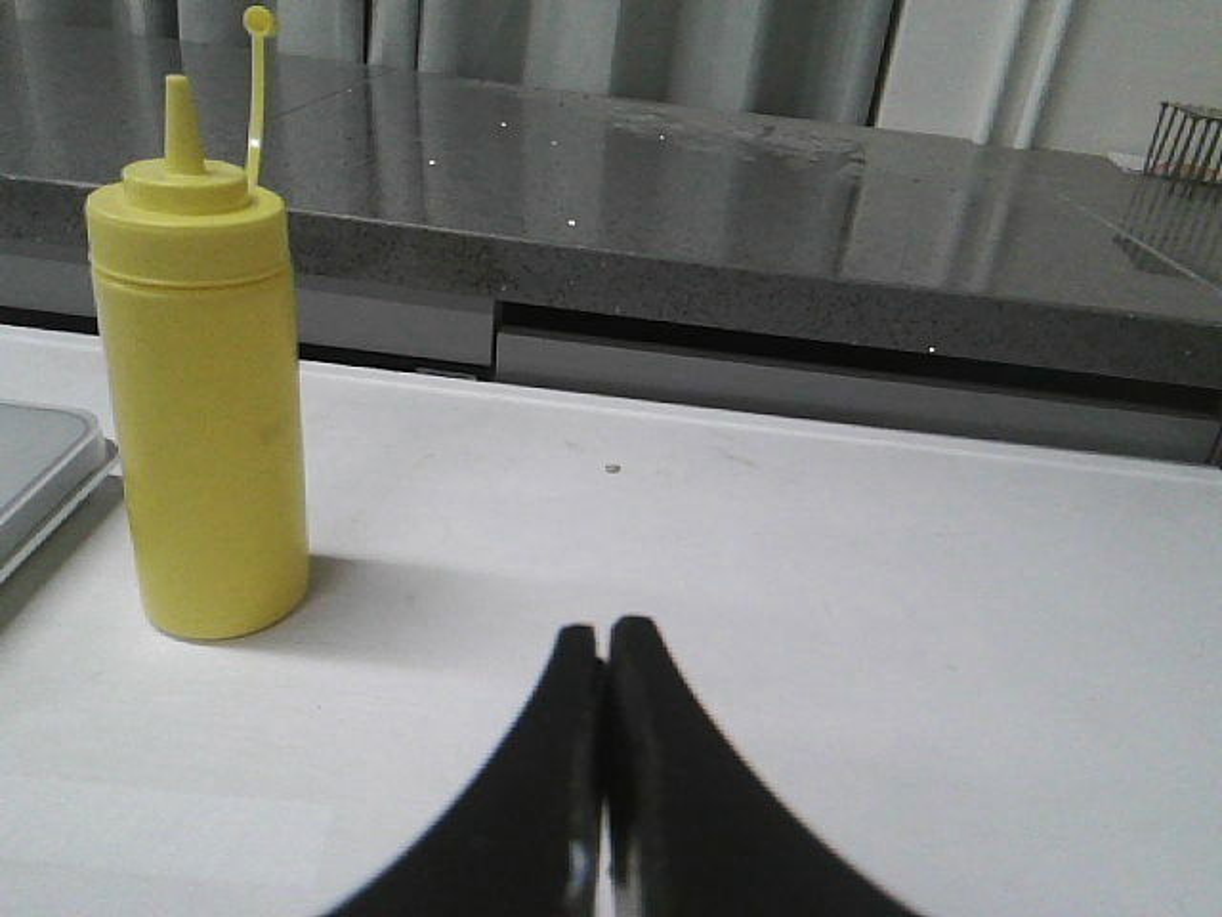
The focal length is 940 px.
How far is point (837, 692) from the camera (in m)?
0.371
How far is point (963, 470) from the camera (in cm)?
55.2
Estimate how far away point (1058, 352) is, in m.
0.553
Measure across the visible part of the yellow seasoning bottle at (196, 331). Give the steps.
Real span ≈ 19.6 cm
Edge pixels: (176, 75), (220, 637)
Span in the image = √((220 - 176)² + (637 - 75)²) = 564 px
